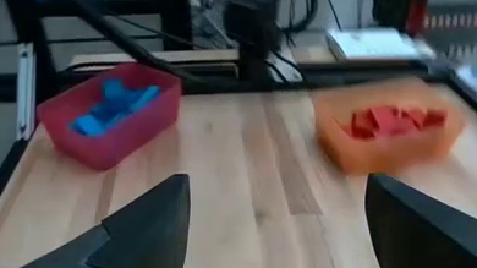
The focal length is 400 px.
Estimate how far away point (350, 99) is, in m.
0.62
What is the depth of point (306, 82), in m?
0.72
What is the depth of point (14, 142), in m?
0.59
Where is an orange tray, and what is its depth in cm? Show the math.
Pixel: (380, 154)
Edges: (316, 137), (462, 116)
Apparent span = sqrt((462 - 316)^2 + (137 - 116)^2) = 148 px
True span: about 20.3 cm
Depth = focal length * true span / apparent span = 400 * 20.3 / 148 = 54.9 cm
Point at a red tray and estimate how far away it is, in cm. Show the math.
Pixel: (100, 152)
Edges: (55, 146), (179, 83)
Apparent span = sqrt((179 - 55)^2 + (146 - 83)^2) = 139 px
True span: about 19.8 cm
Depth = focal length * true span / apparent span = 400 * 19.8 / 139 = 57.0 cm
